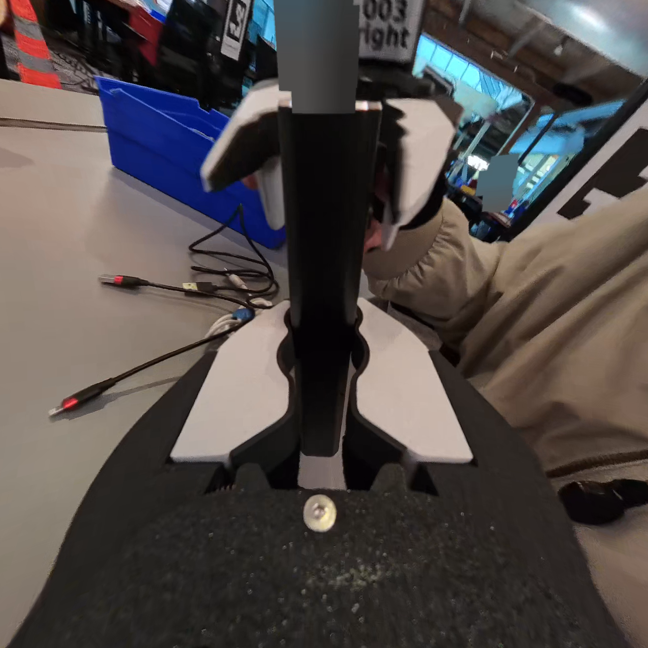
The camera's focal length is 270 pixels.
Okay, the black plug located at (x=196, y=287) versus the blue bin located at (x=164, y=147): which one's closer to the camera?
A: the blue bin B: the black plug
B
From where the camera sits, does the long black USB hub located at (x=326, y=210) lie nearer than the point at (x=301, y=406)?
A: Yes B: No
A
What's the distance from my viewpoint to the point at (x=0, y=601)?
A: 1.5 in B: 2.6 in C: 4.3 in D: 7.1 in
C
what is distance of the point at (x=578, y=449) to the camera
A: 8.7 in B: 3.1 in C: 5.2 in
A
